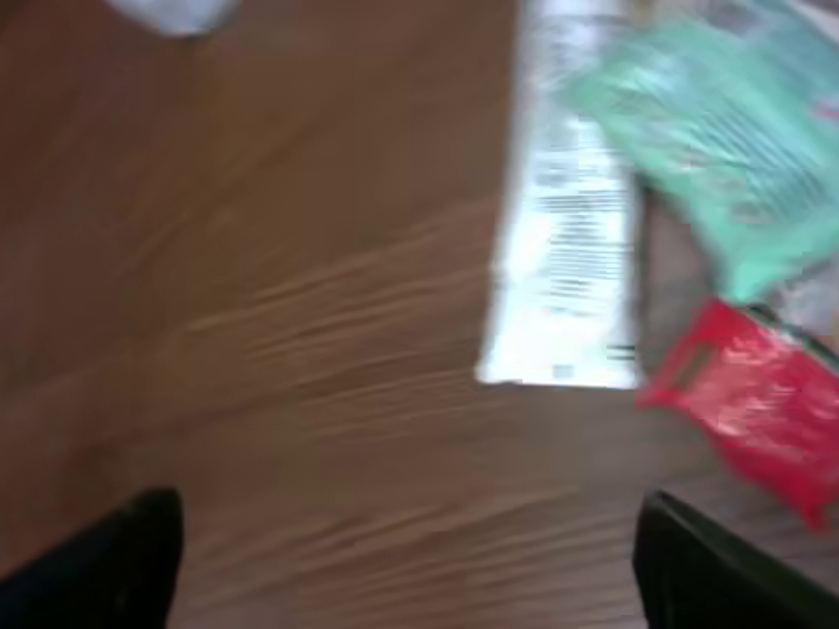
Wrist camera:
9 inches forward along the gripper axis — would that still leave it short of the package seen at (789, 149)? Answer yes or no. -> No.
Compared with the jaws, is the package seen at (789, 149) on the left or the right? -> right
